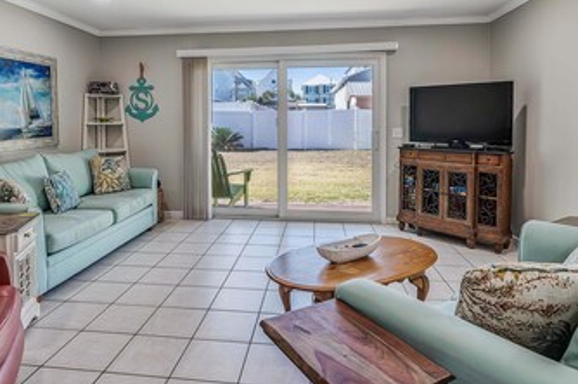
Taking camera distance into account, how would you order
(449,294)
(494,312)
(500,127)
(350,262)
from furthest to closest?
1. (500,127)
2. (449,294)
3. (350,262)
4. (494,312)

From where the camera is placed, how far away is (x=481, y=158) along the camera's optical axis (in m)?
3.74

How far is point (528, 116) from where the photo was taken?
370 centimetres

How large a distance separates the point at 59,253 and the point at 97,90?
7.90 ft

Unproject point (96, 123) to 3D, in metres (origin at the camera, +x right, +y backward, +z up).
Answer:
(-2.32, -4.62, 0.85)

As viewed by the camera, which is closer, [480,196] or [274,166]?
[480,196]

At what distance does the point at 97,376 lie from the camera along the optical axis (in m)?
2.14

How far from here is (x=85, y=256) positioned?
3.22 m

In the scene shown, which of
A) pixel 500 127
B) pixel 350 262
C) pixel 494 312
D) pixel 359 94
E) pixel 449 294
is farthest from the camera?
pixel 359 94

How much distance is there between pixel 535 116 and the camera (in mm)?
3580

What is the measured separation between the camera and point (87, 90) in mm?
4542

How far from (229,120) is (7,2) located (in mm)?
2537

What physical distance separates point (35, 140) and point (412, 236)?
3.91 metres

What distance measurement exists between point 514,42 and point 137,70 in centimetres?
422

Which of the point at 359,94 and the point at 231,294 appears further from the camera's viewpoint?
the point at 359,94

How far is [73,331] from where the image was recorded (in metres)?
2.52

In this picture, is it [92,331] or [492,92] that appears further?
[492,92]

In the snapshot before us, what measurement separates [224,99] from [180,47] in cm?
83

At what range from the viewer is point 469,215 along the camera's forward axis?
389 centimetres

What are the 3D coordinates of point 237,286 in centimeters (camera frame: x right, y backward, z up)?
(-40, -316, -68)

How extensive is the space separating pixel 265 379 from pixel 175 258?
1869mm

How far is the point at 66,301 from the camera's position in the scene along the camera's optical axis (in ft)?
9.46

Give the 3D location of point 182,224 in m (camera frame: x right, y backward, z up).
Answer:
(-1.29, -4.86, -0.34)
